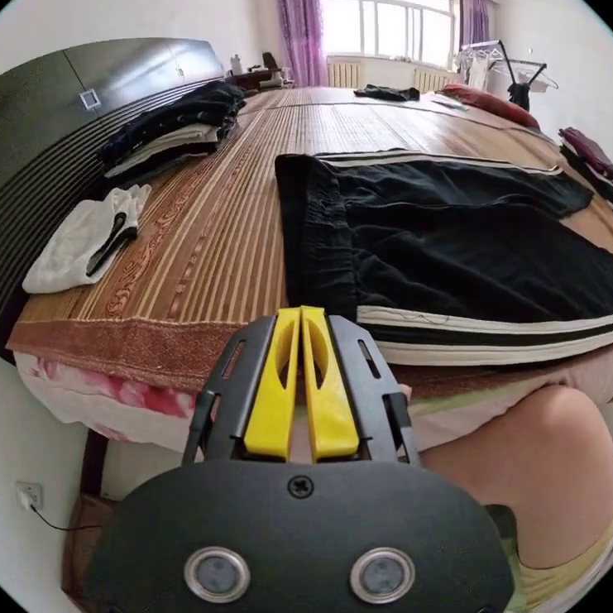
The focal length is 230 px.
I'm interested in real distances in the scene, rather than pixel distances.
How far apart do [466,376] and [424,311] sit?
98 mm

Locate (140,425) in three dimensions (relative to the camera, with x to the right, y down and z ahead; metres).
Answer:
(-0.265, 0.190, 0.288)

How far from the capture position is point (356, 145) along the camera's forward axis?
2.069 ft

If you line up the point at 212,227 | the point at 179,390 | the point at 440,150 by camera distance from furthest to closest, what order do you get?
the point at 440,150
the point at 212,227
the point at 179,390

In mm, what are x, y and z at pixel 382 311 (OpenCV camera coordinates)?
(85, 5, 254)

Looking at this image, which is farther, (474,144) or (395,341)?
(474,144)

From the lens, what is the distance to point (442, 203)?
407mm

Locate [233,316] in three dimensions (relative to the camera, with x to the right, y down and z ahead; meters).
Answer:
(-0.092, 0.012, 0.287)

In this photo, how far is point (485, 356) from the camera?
23.5 centimetres

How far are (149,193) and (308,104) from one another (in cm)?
107.0

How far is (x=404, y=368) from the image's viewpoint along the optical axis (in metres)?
0.246

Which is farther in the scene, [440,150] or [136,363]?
[440,150]

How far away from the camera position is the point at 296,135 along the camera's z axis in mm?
708

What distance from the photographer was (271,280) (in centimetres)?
32.0

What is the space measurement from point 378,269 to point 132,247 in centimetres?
48.0

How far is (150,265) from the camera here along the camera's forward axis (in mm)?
363

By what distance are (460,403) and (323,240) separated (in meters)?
0.278

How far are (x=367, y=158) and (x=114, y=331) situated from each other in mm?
678

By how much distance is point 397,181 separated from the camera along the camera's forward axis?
44.7cm

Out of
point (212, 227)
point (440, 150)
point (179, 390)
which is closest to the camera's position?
point (179, 390)

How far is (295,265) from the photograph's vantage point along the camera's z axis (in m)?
0.325

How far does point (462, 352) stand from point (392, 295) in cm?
11.1

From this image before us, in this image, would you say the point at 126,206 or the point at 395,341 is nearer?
the point at 395,341
